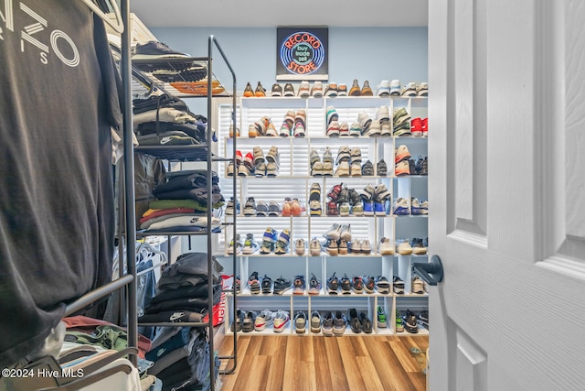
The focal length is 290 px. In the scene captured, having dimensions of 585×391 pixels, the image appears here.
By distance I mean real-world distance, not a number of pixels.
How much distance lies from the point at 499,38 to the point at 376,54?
110 inches

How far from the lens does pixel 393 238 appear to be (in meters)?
2.54

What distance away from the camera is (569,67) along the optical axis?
1.07ft

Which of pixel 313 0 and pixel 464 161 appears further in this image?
pixel 313 0

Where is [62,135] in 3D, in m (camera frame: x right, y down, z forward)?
(-0.42, -0.11, 0.52)

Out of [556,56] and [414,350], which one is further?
[414,350]

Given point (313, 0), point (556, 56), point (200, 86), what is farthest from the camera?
point (313, 0)

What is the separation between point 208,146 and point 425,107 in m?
2.34

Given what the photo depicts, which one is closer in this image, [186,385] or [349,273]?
[186,385]

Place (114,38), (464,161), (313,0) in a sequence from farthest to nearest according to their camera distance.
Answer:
(313,0) → (114,38) → (464,161)

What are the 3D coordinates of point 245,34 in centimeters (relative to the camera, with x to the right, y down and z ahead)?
(-48, -163, 290)

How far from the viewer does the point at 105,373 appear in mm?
505

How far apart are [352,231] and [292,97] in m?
1.45

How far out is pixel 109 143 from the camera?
0.66 m

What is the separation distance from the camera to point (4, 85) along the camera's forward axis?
1.41ft

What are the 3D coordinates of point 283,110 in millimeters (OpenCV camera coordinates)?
(-90, -881, 2971)

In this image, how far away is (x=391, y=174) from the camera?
2.61 m

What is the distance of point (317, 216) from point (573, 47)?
7.46 feet

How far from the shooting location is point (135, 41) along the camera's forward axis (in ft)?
6.23

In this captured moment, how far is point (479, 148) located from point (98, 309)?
1.73m

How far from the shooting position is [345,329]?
2.50 metres

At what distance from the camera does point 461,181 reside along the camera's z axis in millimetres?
567

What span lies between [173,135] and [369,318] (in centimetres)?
230
